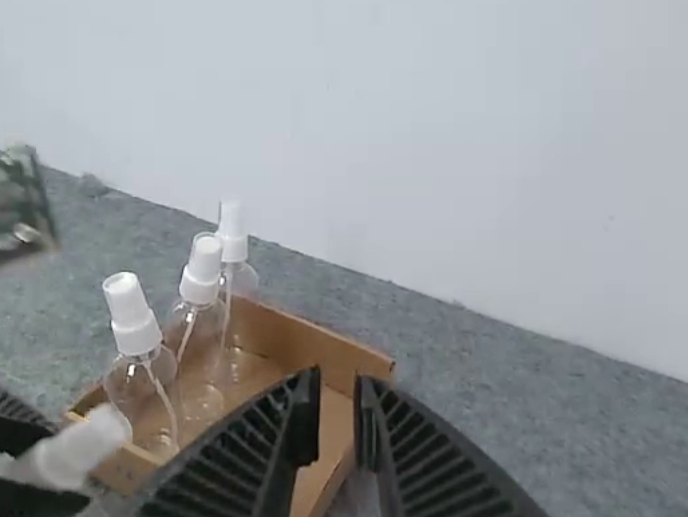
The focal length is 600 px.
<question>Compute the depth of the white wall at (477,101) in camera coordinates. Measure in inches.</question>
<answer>20</answer>
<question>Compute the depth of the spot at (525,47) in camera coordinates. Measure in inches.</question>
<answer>18</answer>
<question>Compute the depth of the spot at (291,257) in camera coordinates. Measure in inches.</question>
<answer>24</answer>
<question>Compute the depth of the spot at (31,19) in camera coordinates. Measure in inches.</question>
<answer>24</answer>
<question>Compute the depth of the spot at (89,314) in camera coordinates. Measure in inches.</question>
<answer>20</answer>
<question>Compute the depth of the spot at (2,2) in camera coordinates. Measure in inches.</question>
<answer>24</answer>
